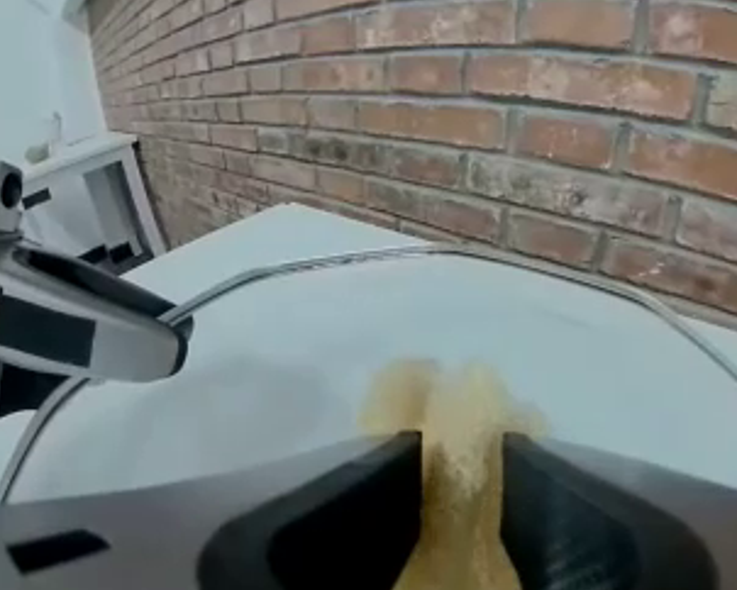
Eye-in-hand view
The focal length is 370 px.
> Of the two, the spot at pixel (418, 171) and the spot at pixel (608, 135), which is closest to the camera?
The spot at pixel (608, 135).
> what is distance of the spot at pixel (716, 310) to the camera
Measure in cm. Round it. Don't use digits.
Twenty-eight centimetres.
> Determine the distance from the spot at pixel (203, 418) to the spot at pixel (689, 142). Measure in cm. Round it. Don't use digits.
Forty-four centimetres.
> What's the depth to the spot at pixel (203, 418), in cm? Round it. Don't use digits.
Twenty-three centimetres.
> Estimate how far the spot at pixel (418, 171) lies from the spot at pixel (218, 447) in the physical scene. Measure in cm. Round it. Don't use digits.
Forty centimetres.
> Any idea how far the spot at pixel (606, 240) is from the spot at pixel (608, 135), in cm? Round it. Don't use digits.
Twelve centimetres.
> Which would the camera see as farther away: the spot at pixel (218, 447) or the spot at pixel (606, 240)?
The spot at pixel (606, 240).
